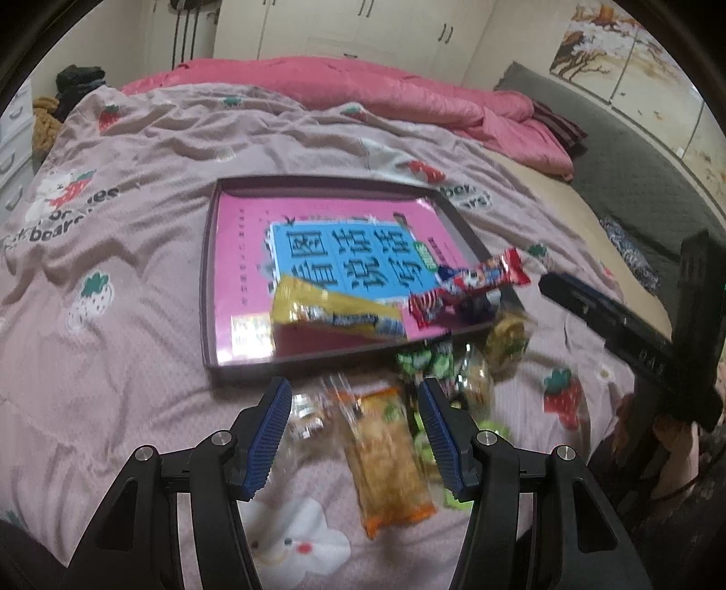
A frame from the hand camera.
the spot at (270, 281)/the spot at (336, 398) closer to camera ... The spot at (336, 398)
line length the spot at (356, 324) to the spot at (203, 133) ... 39.1 centimeters
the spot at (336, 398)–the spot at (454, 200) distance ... 37.6 centimeters
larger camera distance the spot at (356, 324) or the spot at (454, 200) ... The spot at (454, 200)
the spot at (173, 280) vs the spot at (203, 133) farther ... The spot at (203, 133)
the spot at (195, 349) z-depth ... 17.9 centimeters
